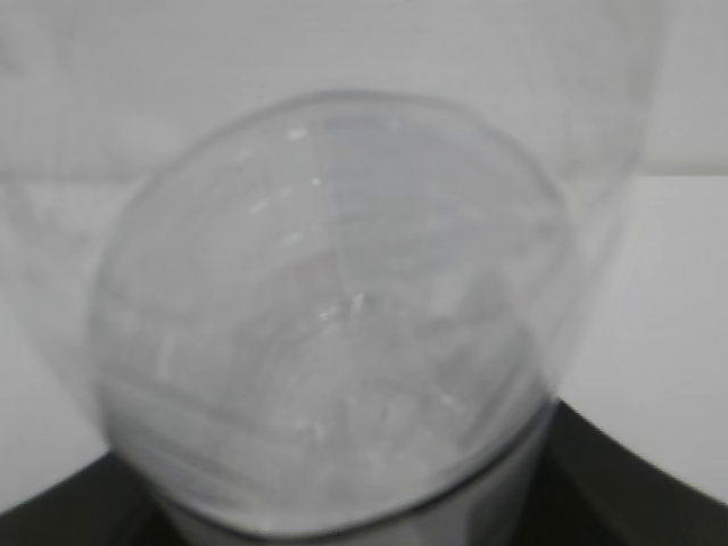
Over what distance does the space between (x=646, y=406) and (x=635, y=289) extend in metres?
0.08

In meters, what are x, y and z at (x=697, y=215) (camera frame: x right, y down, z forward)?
(0.207, -0.023, 0.351)

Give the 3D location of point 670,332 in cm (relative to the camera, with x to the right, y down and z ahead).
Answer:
(14.9, 3.9, 27.6)

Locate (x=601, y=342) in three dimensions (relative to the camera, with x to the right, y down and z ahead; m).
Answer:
(0.115, 0.044, 0.275)

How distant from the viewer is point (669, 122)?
0.38 metres

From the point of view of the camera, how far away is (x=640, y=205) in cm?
36.6

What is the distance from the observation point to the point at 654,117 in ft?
1.23

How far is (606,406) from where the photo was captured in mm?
245

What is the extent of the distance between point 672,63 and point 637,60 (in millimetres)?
21

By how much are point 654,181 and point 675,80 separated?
0.07m

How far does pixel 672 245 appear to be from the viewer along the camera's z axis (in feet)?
1.08

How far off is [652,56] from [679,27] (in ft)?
0.07

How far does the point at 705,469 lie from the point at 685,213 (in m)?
0.19

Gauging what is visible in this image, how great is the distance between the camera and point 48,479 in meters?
0.24

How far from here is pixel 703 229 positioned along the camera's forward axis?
13.37 inches

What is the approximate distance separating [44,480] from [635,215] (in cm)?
35.1

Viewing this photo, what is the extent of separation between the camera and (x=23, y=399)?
0.28 m

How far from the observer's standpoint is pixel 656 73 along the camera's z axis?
35.8 centimetres
